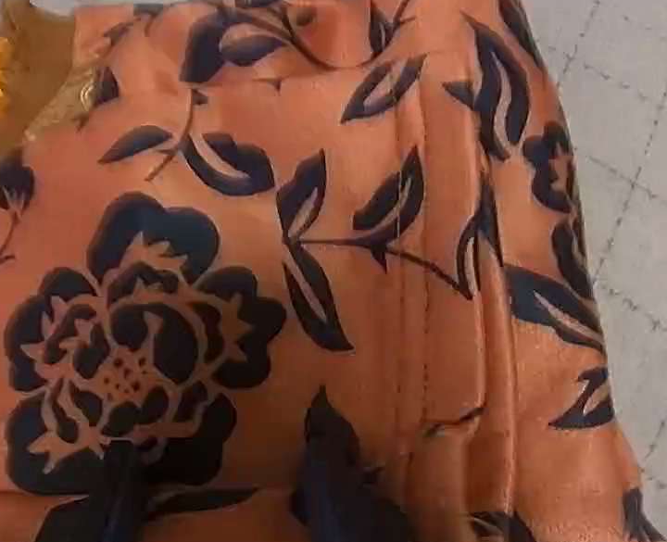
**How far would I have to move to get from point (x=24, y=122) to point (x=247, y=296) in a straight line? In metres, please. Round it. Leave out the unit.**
0.13

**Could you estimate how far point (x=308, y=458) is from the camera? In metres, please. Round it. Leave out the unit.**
0.11

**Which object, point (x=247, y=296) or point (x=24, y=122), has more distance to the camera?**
point (x=24, y=122)

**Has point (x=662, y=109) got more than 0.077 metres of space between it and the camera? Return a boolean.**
True

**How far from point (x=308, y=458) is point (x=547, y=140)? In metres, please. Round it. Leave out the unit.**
0.09

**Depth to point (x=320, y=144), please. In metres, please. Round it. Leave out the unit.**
0.13

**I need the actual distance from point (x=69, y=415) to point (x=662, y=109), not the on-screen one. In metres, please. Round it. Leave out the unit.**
0.19

